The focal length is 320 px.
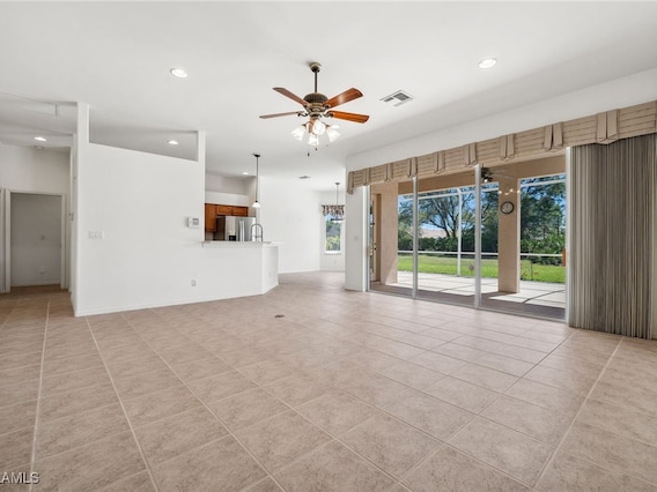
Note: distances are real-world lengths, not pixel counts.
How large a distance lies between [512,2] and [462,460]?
3.34m

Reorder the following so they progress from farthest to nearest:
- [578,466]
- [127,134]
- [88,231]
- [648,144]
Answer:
[127,134], [88,231], [648,144], [578,466]

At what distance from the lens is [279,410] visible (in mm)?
2058

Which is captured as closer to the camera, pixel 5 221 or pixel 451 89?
pixel 451 89

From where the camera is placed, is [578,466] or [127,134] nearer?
[578,466]

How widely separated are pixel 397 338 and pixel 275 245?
467 cm

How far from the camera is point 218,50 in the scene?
3243 millimetres

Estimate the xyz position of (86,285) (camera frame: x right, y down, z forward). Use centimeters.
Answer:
(-361, 60, 472)

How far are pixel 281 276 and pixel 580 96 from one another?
318 inches

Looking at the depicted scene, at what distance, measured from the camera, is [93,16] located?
2.79 meters

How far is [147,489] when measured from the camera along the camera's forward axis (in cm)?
139

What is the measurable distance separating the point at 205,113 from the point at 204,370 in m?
3.92

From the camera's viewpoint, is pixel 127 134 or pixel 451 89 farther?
pixel 127 134

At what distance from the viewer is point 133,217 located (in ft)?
16.8

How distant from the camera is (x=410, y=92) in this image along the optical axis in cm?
415

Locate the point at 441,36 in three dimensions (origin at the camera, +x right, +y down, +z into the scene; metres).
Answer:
(1.08, -2.00, 3.01)

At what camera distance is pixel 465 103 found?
445cm

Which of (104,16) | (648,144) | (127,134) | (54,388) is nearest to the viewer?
(54,388)

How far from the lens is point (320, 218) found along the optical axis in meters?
11.9

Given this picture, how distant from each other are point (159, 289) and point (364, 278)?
4.09 m

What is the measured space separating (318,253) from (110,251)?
7622mm

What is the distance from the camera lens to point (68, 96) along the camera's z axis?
14.2ft

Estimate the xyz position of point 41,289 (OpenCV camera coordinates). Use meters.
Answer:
(-6.39, 0.97, 7.04)
